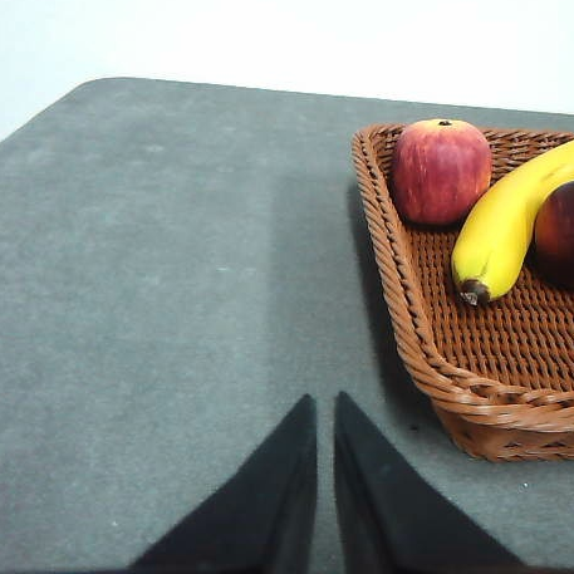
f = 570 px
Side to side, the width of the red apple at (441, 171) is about 6.7 centimetres.
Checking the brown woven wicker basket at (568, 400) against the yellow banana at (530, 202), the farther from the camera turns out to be the yellow banana.
